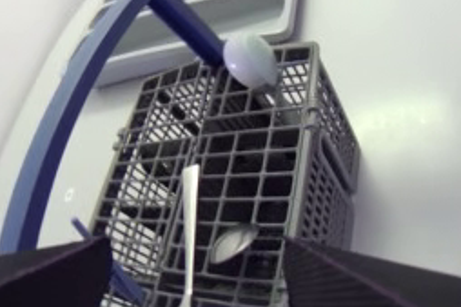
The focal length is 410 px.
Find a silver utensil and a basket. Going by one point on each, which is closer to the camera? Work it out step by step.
Silver utensil: at (235, 240), depth ≈ 20.2 cm
Basket: at (271, 144), depth ≈ 22.9 cm
Compare the depths: 20.2 < 22.9
Answer: silver utensil
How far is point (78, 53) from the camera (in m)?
0.189
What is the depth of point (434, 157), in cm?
28.7
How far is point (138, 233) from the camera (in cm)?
24.9
